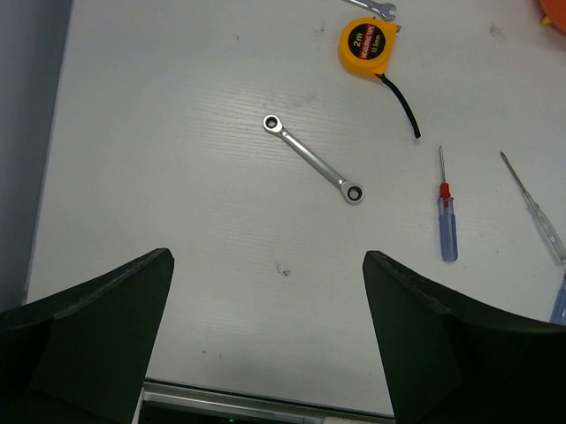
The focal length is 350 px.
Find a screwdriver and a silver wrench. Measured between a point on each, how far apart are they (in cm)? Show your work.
Screwdriver: pixel (447, 218), depth ≈ 37.0 cm
Silver wrench: pixel (352, 192), depth ≈ 37.9 cm
Offset across the image ≈ 10.5 cm
Depth offset = 37.9 - 37.0 = 0.9 cm
Straight-line distance = √(offset across the image² + depth offset²) = √(10.5² + 0.9²) = 10.5 cm
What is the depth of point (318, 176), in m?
0.380
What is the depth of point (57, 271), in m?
0.384
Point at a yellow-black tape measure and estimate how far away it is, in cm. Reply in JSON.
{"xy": [368, 37], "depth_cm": 36.3}
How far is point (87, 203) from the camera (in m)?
0.385
